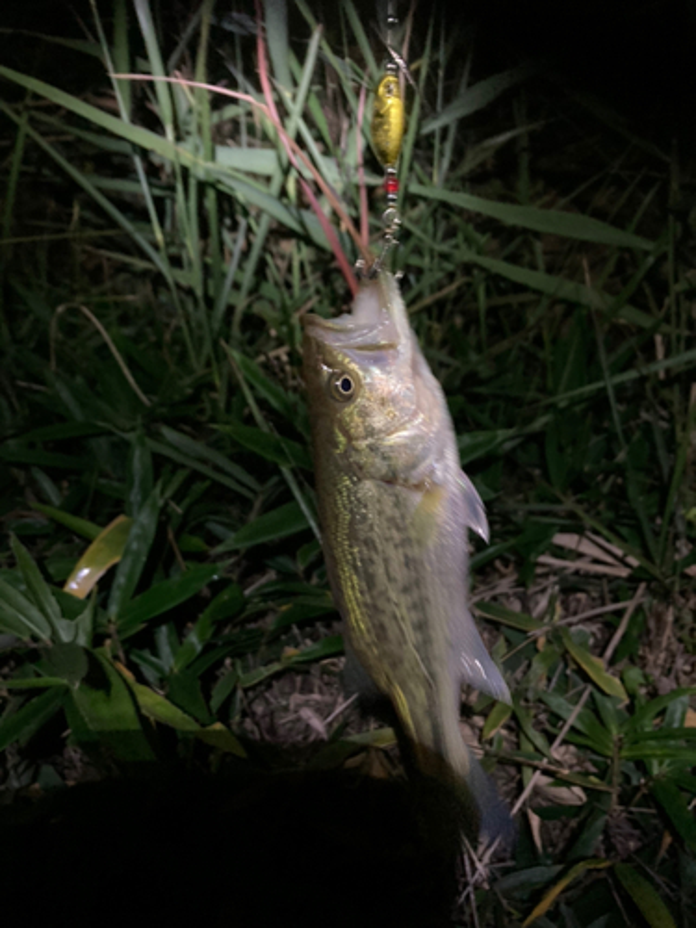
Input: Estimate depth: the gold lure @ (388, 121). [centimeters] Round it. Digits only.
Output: 29
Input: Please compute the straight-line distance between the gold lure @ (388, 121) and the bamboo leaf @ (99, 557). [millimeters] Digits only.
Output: 269
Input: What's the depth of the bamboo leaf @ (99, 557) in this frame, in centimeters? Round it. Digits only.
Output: 41
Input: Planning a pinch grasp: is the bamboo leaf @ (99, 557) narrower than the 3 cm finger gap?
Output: Yes.
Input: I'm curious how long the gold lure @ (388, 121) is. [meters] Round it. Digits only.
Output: 0.04
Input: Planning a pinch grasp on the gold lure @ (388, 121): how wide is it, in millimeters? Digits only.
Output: 13
